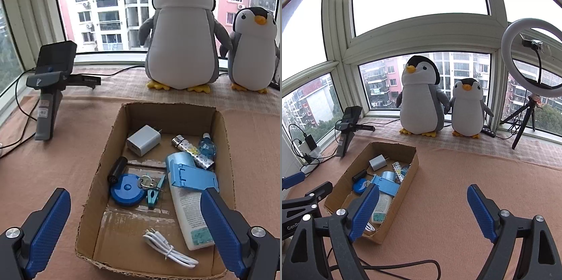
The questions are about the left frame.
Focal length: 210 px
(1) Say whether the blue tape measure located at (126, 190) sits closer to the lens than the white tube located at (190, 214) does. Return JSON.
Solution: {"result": false}
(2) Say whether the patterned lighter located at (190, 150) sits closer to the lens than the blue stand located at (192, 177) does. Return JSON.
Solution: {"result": false}
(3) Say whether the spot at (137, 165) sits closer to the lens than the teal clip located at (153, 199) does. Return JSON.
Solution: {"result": false}
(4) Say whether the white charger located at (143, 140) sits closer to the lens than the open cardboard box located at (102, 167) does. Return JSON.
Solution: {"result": false}
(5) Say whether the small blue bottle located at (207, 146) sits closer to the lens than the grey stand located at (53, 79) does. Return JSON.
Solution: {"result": true}
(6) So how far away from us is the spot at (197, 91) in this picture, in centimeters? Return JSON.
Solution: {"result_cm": 47.3}
